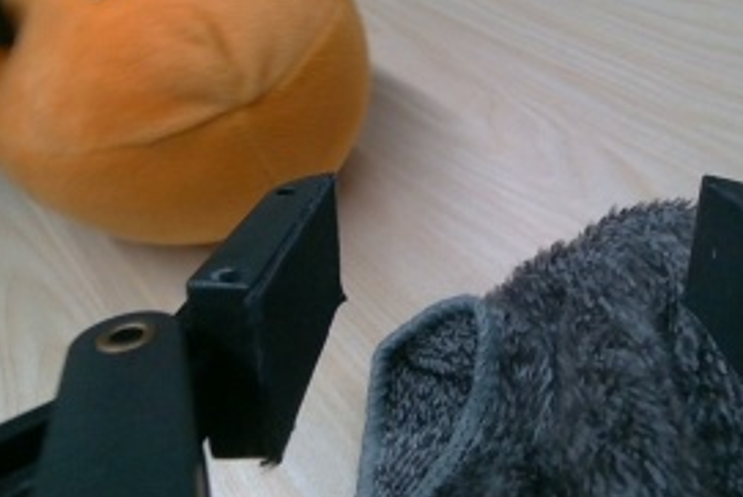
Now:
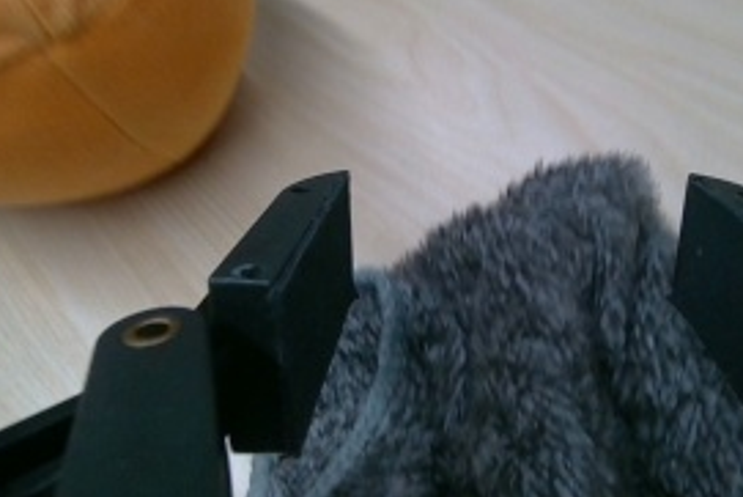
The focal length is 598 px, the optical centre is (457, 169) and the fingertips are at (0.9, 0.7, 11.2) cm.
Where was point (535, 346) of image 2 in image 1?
[620, 354]
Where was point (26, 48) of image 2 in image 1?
[219, 112]
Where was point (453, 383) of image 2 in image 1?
[541, 400]
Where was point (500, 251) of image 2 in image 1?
[583, 278]
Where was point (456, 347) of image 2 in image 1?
[543, 367]
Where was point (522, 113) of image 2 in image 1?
[592, 172]
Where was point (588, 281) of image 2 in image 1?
[662, 308]
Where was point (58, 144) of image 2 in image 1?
[224, 190]
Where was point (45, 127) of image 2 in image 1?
[218, 176]
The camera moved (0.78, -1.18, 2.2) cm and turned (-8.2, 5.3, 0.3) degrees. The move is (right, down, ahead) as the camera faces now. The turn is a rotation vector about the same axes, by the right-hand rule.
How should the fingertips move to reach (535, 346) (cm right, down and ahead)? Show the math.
In image 1: (620, 354)
Lens distortion: small
Corrected for the turn = (620, 354) rotated by (8.2, -5.3, -0.3) degrees = (558, 260)
Shift in y = 260 - 346 = -86 px
Pixels from centre = 260 - 169 = 91 px
Depth = (focal length × move down - pixels from centre × move ahead) / shift = (598 × (-1.18) - 91 × 2.2) / (-86) = (-705.64 - 200.2) / (-86) = -905.84 / (-86) = 10.5 cm
Right of the camera = (x - centre x) × depth / focal length = (535 - 457) × 10.5 / 598 = 1.4 cm
Down from the camera = (y - centre y) × depth / focal length = (346 - 169) × 10.5 / 598 = 3.1 cm
Offset = (right, down, depth) - fingertips = (1.4, 3.1, 10.5) - (0.9, 0.7, 11.2) = (0.5, 2.4, -0.7) cm
Between the fingers? no
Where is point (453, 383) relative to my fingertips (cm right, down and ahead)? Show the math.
In image 1: (541, 400)
Lens distortion: small
Corrected for the turn = (541, 400) rotated by (8.2, -5.3, -0.3) degrees = (484, 304)
Shift in y = 304 - 383 = -79 px
Pixels from centre = 304 - 169 = 135 px
Depth = (focal length × move down - pixels from centre × move ahead) / shift = (598 × (-1.18) - 135 × 2.2) / (-79) = (-705.64 - 297) / (-79) = -1002.64 / (-79) = 12.7 cm
Right of the camera = (x - centre x) × depth / focal length = (453 - 457) × 12.7 / 598 = -0.1 cm
Down from the camera = (y - centre y) × depth / focal length = (383 - 169) × 12.7 / 598 = 4.5 cm
Offset = (right, down, depth) - fingertips = (-0.1, 4.5, 12.7) - (0.9, 0.7, 11.2) = (-1.0, 3.8, 1.5) cm
Between the fingers? no
